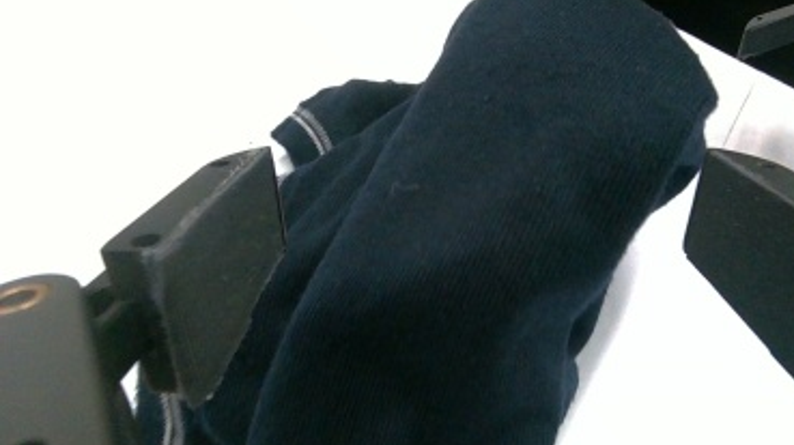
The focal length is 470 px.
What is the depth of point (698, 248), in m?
0.095
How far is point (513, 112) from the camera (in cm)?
12.6
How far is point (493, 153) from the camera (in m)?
0.125
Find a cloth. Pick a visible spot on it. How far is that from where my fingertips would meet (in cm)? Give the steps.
Where the fingertips would meet: at (476, 194), depth ≈ 10.8 cm
Cloth: at (476, 185), depth ≈ 12.3 cm
Ahead = object depth − fingertip depth = 12.3 − 10.8 = 1.5 cm
Right of the fingertips ≈ 0.1 cm
Down from the fingertips ≈ -0.3 cm
Straight-line distance = √(ahead² + right² + down²) = √(1.5² + 0.1² + (-0.3)²) = 1.5 cm
